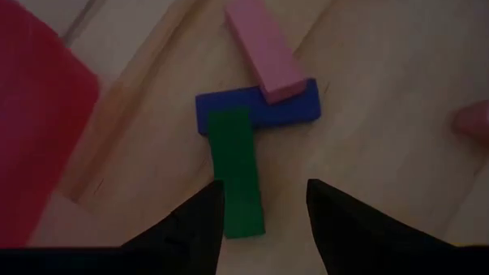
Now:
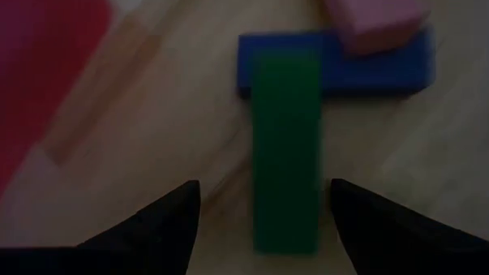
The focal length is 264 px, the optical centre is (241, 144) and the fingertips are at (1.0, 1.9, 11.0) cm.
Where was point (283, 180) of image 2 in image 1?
[236, 190]
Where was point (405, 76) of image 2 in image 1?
[305, 112]
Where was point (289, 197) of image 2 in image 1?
[241, 200]
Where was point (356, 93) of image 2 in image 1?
[276, 125]
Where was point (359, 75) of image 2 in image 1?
[276, 114]
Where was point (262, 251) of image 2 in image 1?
[230, 237]
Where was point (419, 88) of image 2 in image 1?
[315, 117]
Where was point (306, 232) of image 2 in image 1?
[254, 220]
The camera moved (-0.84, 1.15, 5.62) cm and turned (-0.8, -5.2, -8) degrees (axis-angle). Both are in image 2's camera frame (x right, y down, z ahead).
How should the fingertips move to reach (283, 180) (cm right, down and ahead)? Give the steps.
In image 1: (236, 190)
Lens distortion: small
Corrected for the turn = (236, 190) rotated by (0.8, 5.2, 8) degrees = (254, 187)
Shift in x = 254 - 283 = -29 px
Pixels from centre = 254 - 241 = 13 px
Depth = (focal length × move right - pixels from centre × move ahead) / shift = (264 × (-0.84) - 13 × 5.62) / (-29) = (-221.76 - 73.06) / (-29) = -294.82 / (-29) = 10.2 cm
Right of the camera = (x - centre x) × depth / focal length = (283 - 241) × 10.2 / 264 = 1.6 cm
Down from the camera = (y - centre y) × depth / focal length = (180 - 144) × 10.2 / 264 = 1.4 cm
From the fingertips = (right, down, depth) - fingertips = (1.6, 1.4, 10.2) - (1.0, 1.9, 11.0) = (0.6, -0.5, -0.8) cm
Is that point where the fingertips would close? yes
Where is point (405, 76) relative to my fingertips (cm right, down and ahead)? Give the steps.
In image 1: (305, 112)
Lens distortion: small
Corrected for the turn = (305, 112) rotated by (0.8, 5.2, 8) degrees = (335, 119)
Shift in x = 335 - 405 = -70 px
Pixels from centre = 335 - 241 = 94 px
Depth = (focal length × move right - pixels from centre × move ahead) / shift = (264 × (-0.84) - 94 × 5.62) / (-70) = (-221.76 - 528.28) / (-70) = -750.04 / (-70) = 10.7 cm
Right of the camera = (x - centre x) × depth / focal length = (405 - 241) × 10.7 / 264 = 6.6 cm
Down from the camera = (y - centre y) × depth / focal length = (76 - 144) × 10.7 / 264 = -2.8 cm
From the fingertips = (right, down, depth) - fingertips = (6.6, -2.8, 10.7) - (1.0, 1.9, 11.0) = (5.6, -4.7, -0.3) cm
Is that point where the fingertips would close? no
